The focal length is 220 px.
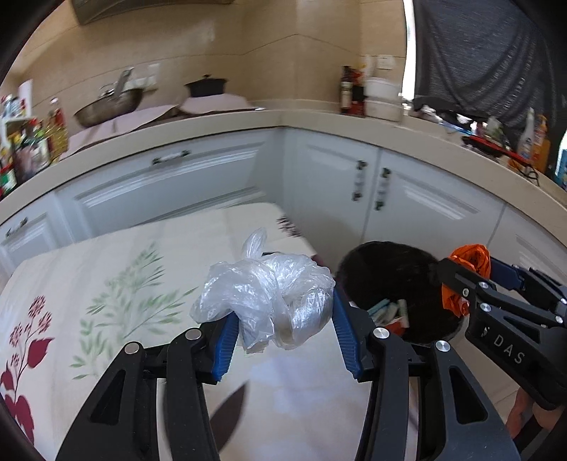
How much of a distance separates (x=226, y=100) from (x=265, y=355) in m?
0.84

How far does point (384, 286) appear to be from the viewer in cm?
48.3

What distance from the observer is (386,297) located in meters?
0.48

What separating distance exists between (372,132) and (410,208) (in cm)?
21.0

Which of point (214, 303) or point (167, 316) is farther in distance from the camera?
point (167, 316)

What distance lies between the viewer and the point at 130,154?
0.45 meters

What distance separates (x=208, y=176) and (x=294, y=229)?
0.44 metres

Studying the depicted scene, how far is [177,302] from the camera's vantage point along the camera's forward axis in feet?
0.76

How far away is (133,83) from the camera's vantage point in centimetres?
61.8

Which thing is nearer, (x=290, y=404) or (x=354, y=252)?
(x=290, y=404)

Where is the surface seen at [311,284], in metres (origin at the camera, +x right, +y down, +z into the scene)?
(0.013, 0.023, 0.109)

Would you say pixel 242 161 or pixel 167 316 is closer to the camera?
pixel 167 316

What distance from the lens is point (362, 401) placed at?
143mm

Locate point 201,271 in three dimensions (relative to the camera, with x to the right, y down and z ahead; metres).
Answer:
(-0.115, 0.045, 0.278)

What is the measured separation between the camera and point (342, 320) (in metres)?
0.09

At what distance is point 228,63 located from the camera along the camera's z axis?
89.6cm

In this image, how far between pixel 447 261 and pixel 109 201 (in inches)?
28.98
